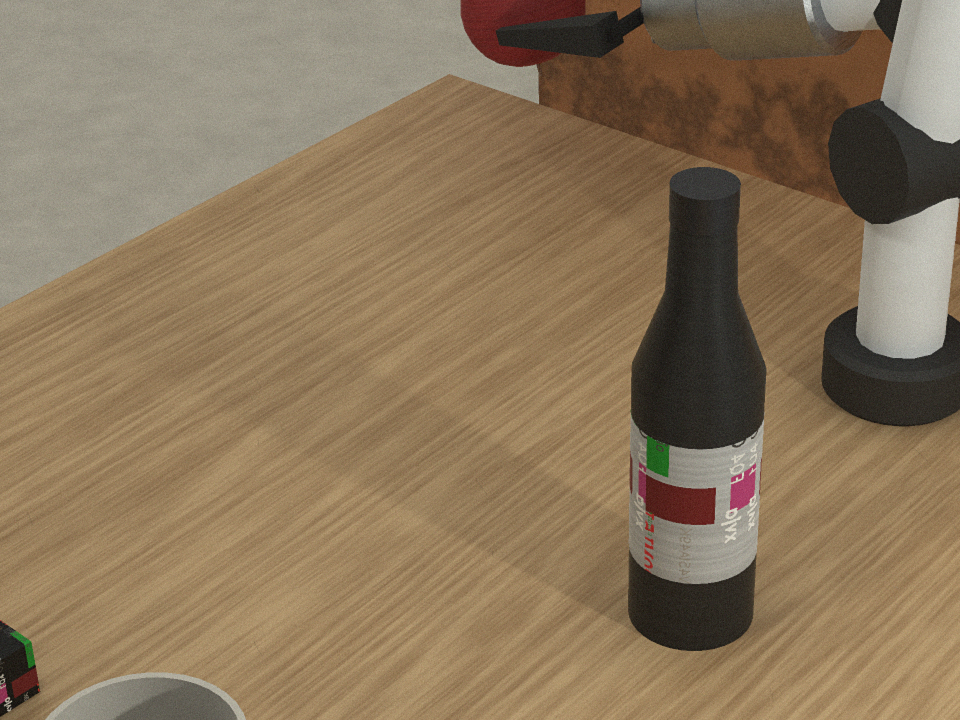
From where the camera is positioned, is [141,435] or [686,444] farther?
[141,435]

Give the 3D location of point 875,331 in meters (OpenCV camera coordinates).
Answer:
(0.212, -0.015, 1.151)

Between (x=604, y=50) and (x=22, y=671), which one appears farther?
(x=604, y=50)

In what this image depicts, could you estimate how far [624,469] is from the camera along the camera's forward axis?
44.59 inches

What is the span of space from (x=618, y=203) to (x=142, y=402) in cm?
35.4

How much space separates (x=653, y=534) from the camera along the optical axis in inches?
38.61

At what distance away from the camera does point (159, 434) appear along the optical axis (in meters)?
1.17

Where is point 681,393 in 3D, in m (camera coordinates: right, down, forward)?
(0.088, 0.015, 0.934)

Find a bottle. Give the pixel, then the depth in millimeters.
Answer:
[696, 432], 941 millimeters

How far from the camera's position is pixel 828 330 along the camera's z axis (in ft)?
3.88

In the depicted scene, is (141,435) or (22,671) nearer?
(22,671)

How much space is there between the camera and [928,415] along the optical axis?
3.783ft

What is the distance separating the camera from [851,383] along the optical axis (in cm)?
115.6

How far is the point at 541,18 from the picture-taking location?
1.36 meters

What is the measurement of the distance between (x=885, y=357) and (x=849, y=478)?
75 mm

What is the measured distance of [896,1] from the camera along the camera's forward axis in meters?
1.20

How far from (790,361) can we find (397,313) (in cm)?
23.3

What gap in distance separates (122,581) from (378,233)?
1.202 feet
